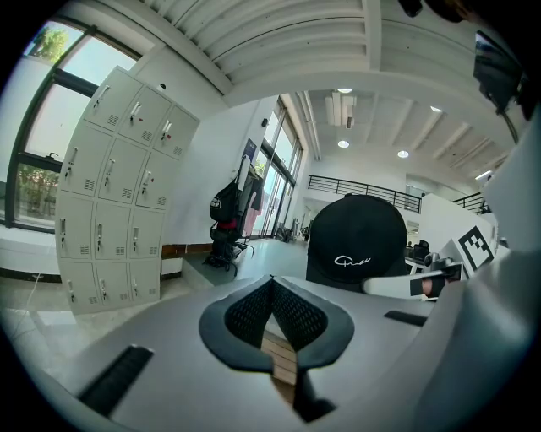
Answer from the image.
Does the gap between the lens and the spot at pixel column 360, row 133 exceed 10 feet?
yep
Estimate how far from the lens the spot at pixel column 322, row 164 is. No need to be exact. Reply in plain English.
The spot at pixel column 322, row 164 has a depth from the camera of 20 feet.
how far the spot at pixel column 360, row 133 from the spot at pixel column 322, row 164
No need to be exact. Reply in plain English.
In the real scene, the spot at pixel column 360, row 133 and the spot at pixel column 322, row 164 are separated by 8 feet, point to point.
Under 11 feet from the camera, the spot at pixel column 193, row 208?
yep
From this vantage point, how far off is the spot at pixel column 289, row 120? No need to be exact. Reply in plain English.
Along the camera's viewing axis, the spot at pixel column 289, row 120 is 13 feet out.
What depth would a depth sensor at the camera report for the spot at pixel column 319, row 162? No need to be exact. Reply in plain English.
Looking through the camera, the spot at pixel column 319, row 162 is about 21 feet away.
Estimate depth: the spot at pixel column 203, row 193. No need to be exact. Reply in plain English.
The camera's distance to the spot at pixel column 203, row 193 comes out to 6 feet.
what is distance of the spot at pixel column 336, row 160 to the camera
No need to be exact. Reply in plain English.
Seen from the camera, the spot at pixel column 336, row 160 lies at a depth of 19 feet.
